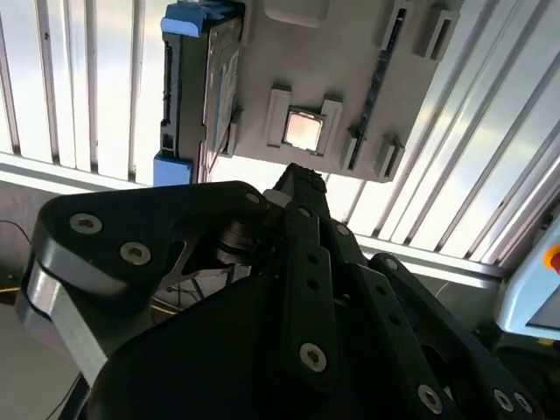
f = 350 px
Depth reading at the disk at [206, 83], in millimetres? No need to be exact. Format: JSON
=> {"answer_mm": 169}
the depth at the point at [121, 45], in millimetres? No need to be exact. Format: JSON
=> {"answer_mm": 305}
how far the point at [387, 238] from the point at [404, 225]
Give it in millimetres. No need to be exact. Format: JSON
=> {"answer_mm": 25}
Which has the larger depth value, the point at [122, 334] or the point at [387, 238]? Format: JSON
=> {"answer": "point at [387, 238]"}
